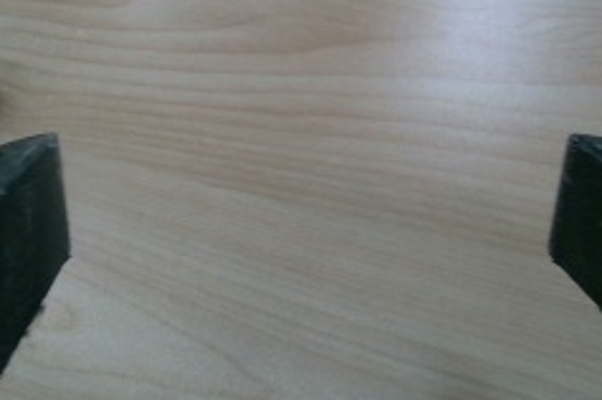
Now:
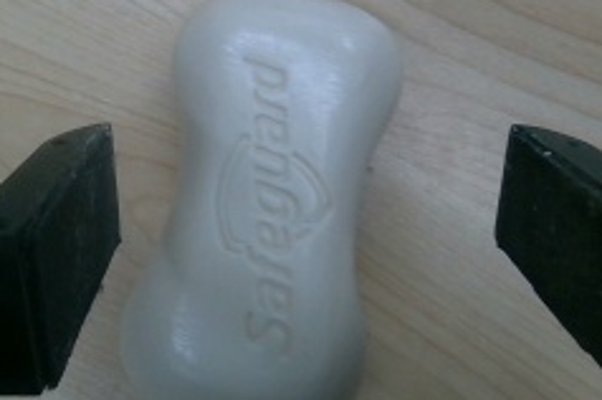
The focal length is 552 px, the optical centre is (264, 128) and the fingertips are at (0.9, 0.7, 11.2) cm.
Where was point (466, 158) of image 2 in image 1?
[78, 128]
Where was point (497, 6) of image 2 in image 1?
[102, 46]
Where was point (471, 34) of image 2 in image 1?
[82, 62]
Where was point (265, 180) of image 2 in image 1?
out of view
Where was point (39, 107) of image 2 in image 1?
out of view
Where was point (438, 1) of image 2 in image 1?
[59, 50]
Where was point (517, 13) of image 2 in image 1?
[117, 47]
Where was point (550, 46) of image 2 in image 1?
[140, 58]
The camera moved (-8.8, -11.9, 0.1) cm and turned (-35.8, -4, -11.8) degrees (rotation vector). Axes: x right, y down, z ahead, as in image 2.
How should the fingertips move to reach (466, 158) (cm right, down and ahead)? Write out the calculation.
Same point in image 1: (78, 128)
Lens distortion: small
Corrected for the turn = (78, 128) rotated by (35.8, 4, 11.8) degrees = (126, -311)
Shift in y = -311 - 158 = -469 px
Pixels from centre = -311 - 128 = -439 px
Depth = (focal length · move down - pixels from centre · move ahead) / shift = (552 · (-11.9) - (-439) · 0.1) / (-469) = (-6568.8 - (-43.9)) / (-469) = -6524.9 / (-469) = 13.9 cm
Right of the camera = (x - centre x) · depth / focal length = (466 - 264) · 13.9 / 552 = 5.1 cm
Down from the camera = (y - centre y) · depth / focal length = (158 - 128) · 13.9 / 552 = 0.8 cm
From the fingertips = (right, down, depth) - fingertips = (5.1, 0.8, 13.9) - (0.9, 0.7, 11.2) = (4.2, 0.1, 2.7) cm
Is that point where the fingertips would close? no
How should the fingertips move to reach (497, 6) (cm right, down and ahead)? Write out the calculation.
Same point in image 1: (102, 46)
Lens distortion: small
Corrected for the turn = (102, 46) rotated by (35.8, 4, 11.8) degrees = (161, -447)
Shift in y = -447 - 6 = -453 px
Pixels from centre = -447 - 128 = -575 px
Depth = (focal length · move down - pixels from centre · move ahead) / shift = (552 · (-11.9) - (-575) · 0.1) / (-453) = (-6568.8 - (-57.5)) / (-453) = -6511.3 / (-453) = 14.4 cm
Right of the camera = (x - centre x) · depth / focal length = (497 - 264) · 14.4 / 552 = 6.1 cm
Down from the camera = (y - centre y) · depth / focal length = (6 - 128) · 14.4 / 552 = -3.2 cm
From the fingertips = (right, down, depth) - fingertips = (6.1, -3.2, 14.4) - (0.9, 0.7, 11.2) = (5.2, -3.9, 3.2) cm
Is that point where the fingertips would close? no
